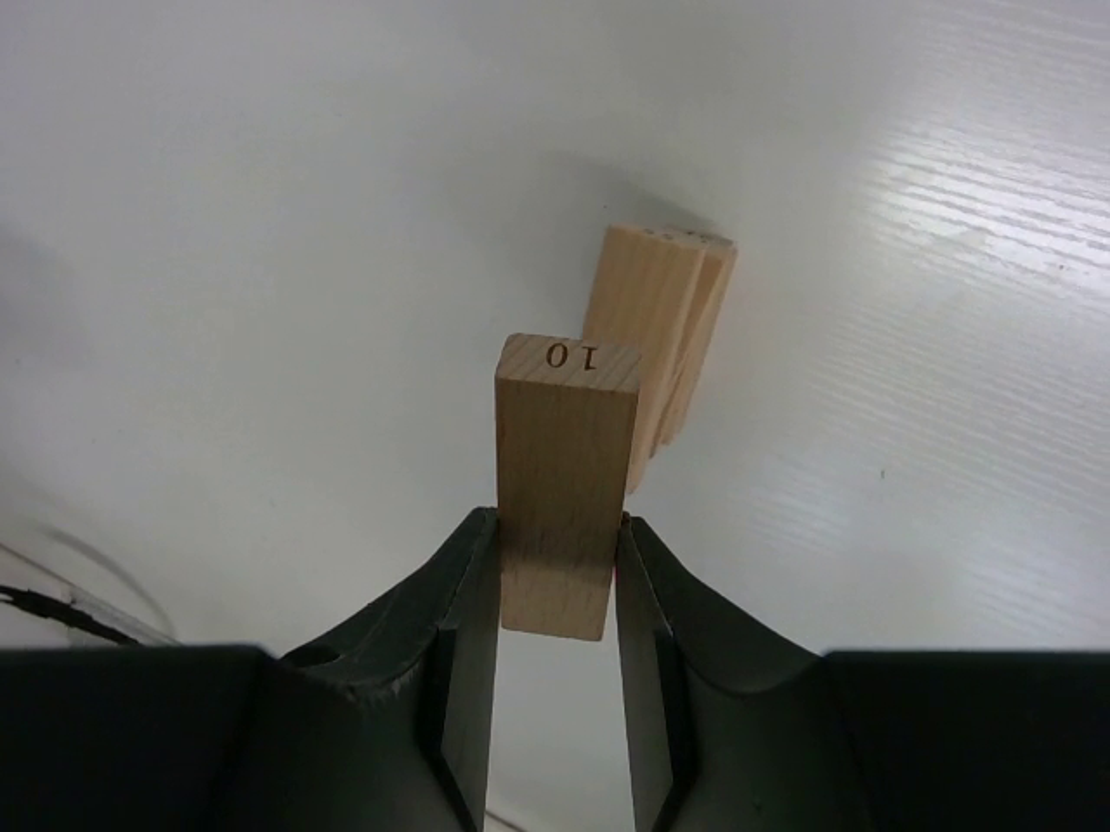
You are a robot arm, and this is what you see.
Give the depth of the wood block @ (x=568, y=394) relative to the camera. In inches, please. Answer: 4.4
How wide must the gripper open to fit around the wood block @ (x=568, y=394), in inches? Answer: 0.9
